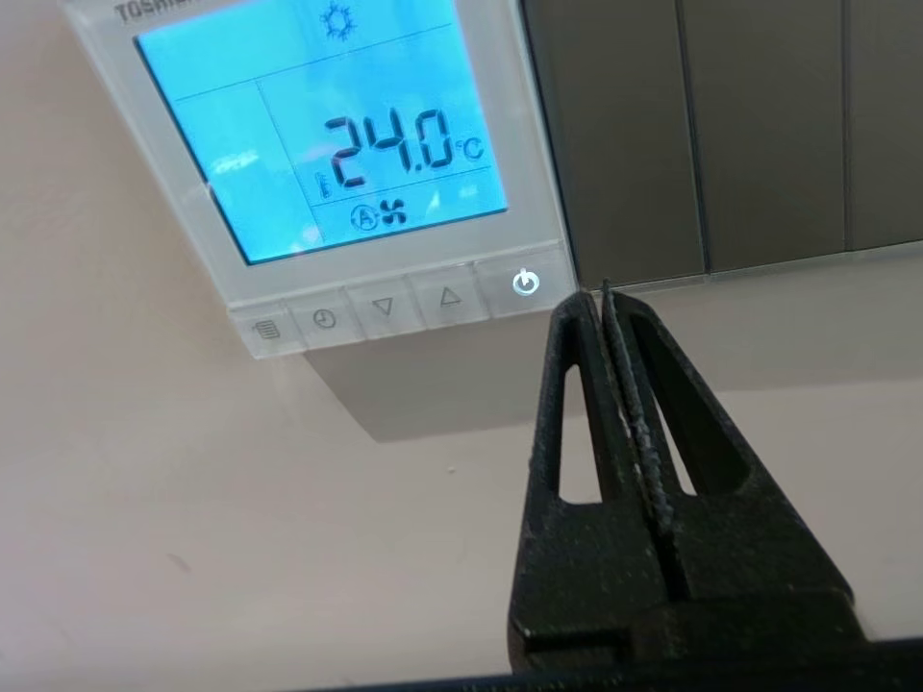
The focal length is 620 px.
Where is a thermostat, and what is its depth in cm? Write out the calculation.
Pixel: (332, 116)
Opposite edges: (157, 180), (539, 115)
Size in the image = √((539 - 157)² + (180 - 115)²) = 387 px
True size ≈ 8.3 cm
Distance from the camera = focal length × true size / size in the image = 620 × 8.3 / 387 = 13.3 cm
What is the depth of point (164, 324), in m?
0.172
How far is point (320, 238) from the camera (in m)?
0.137
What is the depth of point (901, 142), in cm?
11.6
